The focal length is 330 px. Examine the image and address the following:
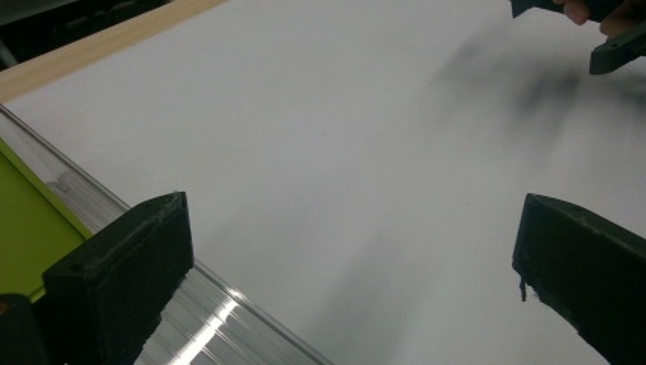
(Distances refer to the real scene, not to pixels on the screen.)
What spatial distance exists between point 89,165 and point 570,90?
1.490 feet

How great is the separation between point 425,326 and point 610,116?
0.297 meters

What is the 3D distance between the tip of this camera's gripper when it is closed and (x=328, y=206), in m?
0.122

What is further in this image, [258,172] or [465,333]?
[258,172]

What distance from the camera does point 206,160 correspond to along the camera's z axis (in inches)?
10.09

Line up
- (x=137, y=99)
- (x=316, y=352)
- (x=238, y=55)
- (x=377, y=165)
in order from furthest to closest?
(x=238, y=55) → (x=137, y=99) → (x=377, y=165) → (x=316, y=352)

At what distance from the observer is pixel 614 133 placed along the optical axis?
0.306 meters

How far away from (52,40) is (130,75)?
1.732 m

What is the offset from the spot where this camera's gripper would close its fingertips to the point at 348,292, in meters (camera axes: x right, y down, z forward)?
(0.005, 0.058, 0.084)

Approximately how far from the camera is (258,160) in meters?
0.259

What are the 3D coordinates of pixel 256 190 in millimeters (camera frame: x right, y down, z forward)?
(-48, 6, 241)

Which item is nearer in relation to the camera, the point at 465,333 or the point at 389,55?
the point at 465,333

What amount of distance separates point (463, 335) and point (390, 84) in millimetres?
237

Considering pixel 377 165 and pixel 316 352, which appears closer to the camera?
pixel 316 352

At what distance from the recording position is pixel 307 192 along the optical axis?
9.53 inches

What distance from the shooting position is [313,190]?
0.244 metres

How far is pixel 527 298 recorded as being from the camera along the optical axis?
0.201 meters

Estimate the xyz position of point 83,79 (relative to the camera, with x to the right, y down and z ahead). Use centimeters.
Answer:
(-22.7, -9.8, 31.0)

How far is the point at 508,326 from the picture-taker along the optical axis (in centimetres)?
19.1

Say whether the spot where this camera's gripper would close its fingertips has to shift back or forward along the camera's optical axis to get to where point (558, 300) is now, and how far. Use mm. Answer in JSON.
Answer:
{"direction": "back", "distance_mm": 37}

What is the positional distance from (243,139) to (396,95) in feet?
0.506

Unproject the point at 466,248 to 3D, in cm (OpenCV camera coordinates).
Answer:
(9.6, 4.4, 22.1)

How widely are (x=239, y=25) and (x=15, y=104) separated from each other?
9.11 inches

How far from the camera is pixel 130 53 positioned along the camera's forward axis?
34.2cm

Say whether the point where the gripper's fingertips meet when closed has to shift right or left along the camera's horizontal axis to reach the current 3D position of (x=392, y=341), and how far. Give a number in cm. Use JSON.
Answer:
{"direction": "right", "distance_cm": 2.9}

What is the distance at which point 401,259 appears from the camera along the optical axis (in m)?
0.213

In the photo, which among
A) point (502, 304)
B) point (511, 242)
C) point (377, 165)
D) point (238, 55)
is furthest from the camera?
point (238, 55)
